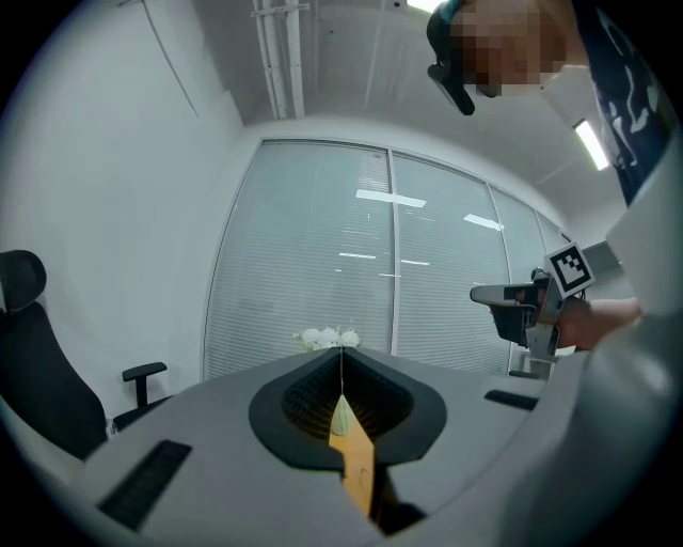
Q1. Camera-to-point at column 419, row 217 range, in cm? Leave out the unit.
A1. 99.3

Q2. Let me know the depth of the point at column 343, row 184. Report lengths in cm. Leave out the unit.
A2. 101.5

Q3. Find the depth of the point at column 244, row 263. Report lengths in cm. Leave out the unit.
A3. 86.1

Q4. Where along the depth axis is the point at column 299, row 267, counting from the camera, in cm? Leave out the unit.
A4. 87.8

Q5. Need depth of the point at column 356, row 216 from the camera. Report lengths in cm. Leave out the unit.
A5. 96.8

